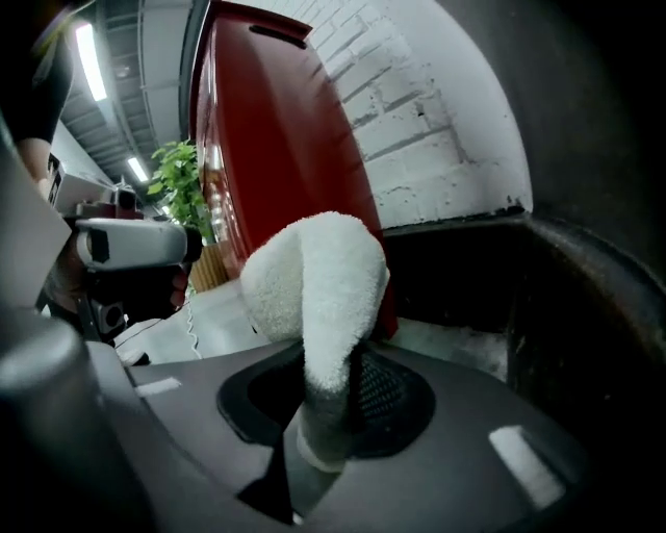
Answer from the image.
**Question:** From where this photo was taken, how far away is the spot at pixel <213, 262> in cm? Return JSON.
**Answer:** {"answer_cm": 130.6}

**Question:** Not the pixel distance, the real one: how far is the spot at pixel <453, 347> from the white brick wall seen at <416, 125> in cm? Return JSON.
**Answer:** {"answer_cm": 32.5}

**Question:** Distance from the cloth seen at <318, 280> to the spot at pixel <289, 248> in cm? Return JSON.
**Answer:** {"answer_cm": 2.9}

